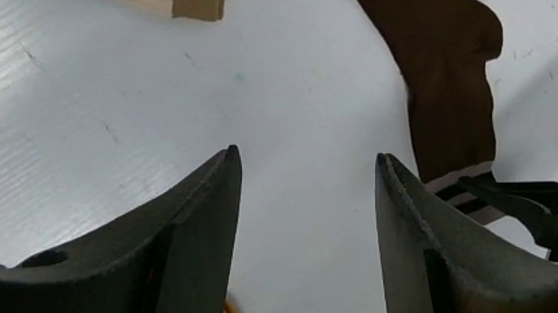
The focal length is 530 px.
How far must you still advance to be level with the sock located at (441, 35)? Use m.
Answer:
about 0.226 metres
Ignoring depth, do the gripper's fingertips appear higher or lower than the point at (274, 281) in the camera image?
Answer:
higher
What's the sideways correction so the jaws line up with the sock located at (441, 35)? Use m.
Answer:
0.094 metres to the right
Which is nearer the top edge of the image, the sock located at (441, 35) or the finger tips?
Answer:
the sock located at (441, 35)
